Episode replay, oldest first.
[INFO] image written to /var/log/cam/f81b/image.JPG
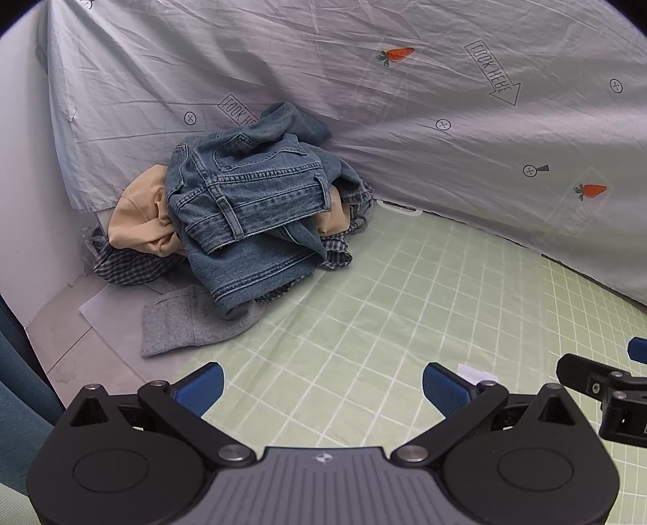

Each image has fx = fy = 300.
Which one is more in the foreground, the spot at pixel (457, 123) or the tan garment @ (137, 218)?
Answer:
the tan garment @ (137, 218)
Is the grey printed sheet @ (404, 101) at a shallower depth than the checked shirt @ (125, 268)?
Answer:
nope
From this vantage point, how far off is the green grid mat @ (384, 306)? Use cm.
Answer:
39.2 centimeters
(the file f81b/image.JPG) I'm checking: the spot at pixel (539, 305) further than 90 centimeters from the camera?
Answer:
nope
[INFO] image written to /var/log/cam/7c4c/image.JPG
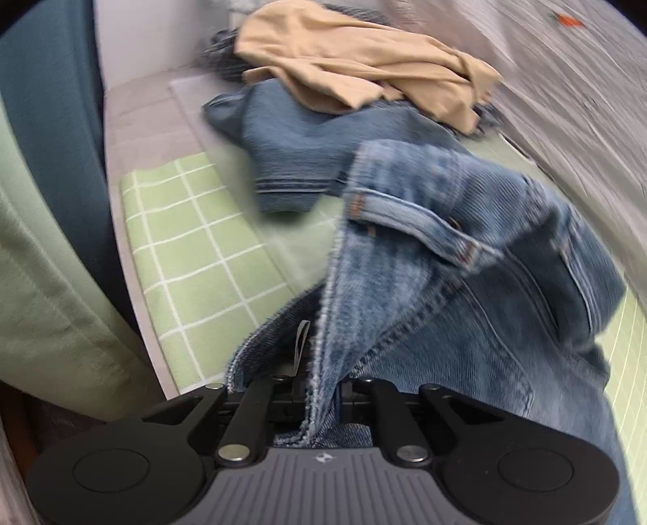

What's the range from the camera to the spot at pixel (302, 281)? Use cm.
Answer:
22.0 centimeters
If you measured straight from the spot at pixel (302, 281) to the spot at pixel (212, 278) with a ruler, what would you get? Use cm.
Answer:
6.6 centimeters
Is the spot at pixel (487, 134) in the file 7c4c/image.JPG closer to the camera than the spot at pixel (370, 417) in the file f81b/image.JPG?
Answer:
nope
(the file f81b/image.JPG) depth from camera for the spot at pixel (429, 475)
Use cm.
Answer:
5.1 centimeters
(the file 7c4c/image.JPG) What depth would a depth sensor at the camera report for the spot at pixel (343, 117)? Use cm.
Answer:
25.8 centimeters
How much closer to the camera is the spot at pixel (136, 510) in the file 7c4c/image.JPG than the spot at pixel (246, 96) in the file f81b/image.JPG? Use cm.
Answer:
45.4 centimeters
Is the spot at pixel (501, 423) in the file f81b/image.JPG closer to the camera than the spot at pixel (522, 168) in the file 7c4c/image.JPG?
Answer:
yep
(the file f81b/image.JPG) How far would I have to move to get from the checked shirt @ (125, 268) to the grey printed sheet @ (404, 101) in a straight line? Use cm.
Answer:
56.3 centimeters
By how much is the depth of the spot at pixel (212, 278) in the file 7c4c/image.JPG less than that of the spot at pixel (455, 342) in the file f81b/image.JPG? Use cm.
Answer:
14.1 centimeters
